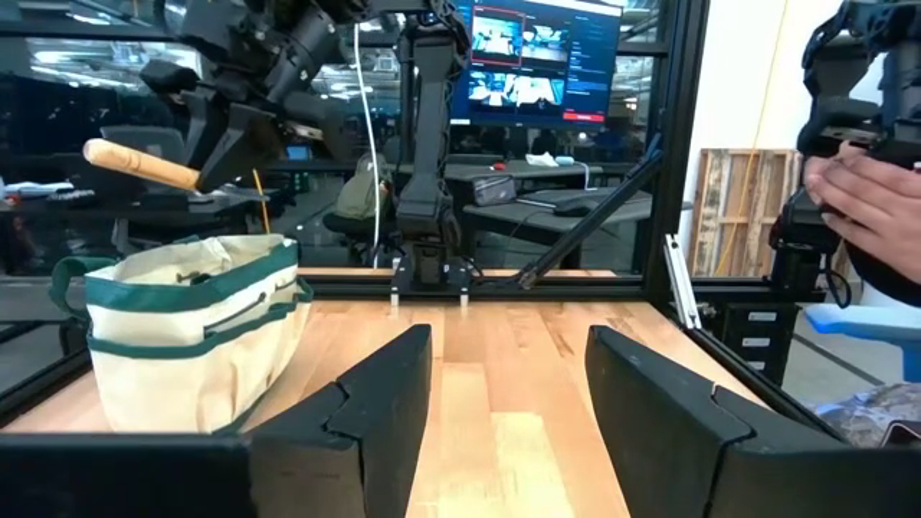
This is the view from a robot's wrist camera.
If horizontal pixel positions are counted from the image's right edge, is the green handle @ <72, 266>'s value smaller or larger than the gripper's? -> larger
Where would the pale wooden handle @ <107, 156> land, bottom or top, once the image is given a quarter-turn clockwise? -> top
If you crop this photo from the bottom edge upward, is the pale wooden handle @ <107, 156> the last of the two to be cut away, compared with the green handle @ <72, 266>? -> yes
